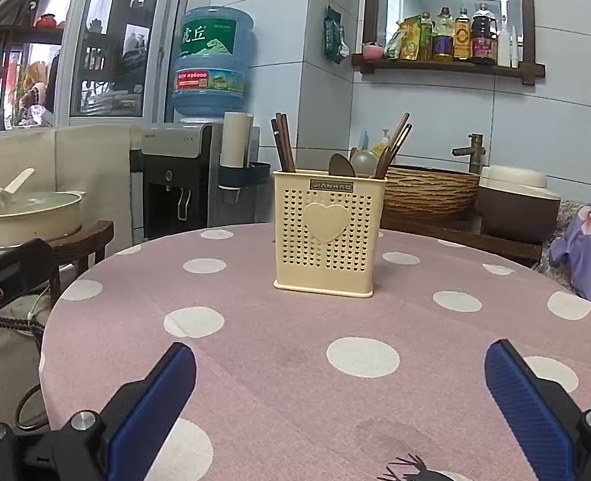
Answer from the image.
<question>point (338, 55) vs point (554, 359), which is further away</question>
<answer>point (338, 55)</answer>
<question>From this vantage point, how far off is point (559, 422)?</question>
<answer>5.8 cm</answer>
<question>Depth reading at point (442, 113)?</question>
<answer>127.4 cm</answer>
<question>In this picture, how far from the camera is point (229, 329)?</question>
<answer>37.5 cm</answer>
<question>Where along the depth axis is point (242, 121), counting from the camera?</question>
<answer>104.0 cm</answer>
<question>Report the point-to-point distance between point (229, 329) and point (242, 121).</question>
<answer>80.7 cm</answer>
